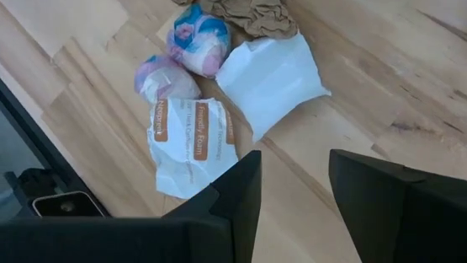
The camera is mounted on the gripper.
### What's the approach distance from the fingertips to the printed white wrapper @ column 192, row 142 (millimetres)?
85 millimetres

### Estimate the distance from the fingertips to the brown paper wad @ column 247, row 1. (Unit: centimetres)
16.7 centimetres

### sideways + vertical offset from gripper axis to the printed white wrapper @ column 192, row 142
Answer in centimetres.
6.8 centimetres to the left and 3.6 centimetres down

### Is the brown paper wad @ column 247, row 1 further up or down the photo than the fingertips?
Up

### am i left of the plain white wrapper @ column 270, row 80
Nope

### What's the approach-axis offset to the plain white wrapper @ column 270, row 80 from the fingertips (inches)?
4.6 inches

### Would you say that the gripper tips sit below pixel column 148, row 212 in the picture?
Nope

